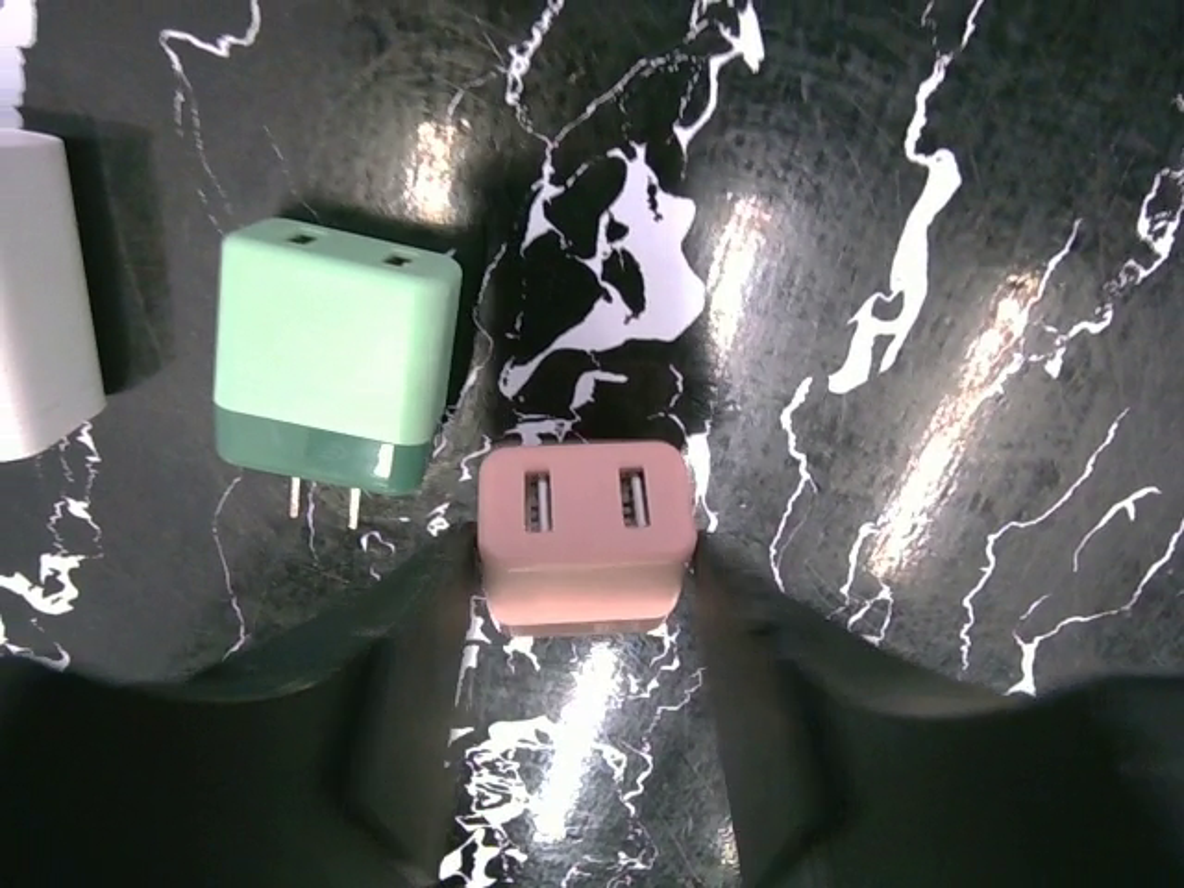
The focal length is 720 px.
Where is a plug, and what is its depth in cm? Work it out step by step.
Position in the image: (585, 526)
Edges: (478, 542), (696, 535)
Size in pixels = sqrt((696 - 478)**2 + (542 - 535)**2) = 218 px
True size ~ 3.9 cm
Distance = focal length * true size / size in pixels = 720 * 3.9 / 218 = 12.9 cm
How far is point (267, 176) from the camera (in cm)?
14.1
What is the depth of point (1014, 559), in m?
0.186
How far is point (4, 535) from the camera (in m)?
0.179
